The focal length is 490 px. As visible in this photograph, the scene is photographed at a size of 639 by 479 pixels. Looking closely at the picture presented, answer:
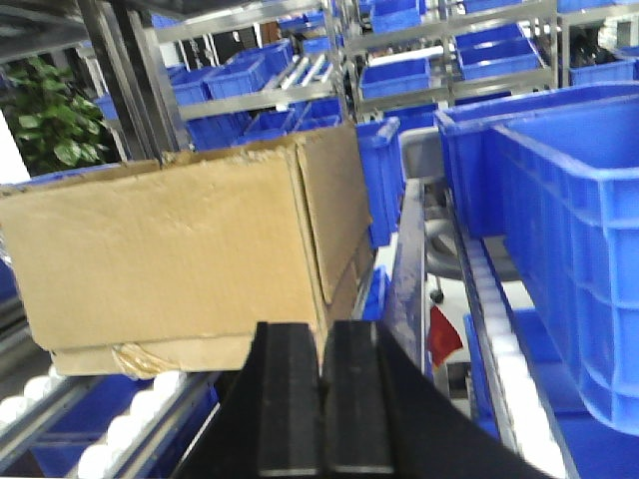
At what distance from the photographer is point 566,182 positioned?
33.0 centimetres

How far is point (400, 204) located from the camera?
89.0 cm

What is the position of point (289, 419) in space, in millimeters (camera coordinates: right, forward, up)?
(-5, 84, -33)

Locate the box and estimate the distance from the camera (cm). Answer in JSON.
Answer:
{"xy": [171, 250], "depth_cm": 43.1}

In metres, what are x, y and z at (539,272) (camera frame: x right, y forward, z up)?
(0.212, 0.478, -0.047)

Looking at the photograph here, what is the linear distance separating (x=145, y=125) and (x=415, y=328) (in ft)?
2.33

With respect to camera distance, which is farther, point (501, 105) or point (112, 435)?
point (501, 105)

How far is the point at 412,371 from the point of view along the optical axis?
0.311 feet

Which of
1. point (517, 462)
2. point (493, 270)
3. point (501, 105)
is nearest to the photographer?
point (517, 462)

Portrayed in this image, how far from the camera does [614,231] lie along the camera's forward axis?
0.917ft

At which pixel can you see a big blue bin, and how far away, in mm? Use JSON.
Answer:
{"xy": [569, 221], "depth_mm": 336}

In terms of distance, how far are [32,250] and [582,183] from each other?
1.515 ft

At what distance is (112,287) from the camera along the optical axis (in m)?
0.46

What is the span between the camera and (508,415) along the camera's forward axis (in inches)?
13.59

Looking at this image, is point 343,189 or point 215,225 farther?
point 343,189

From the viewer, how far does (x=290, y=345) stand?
106mm

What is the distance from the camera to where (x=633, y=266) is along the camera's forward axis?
281 mm

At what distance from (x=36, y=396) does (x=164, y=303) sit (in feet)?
0.57

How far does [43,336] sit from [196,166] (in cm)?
25.3
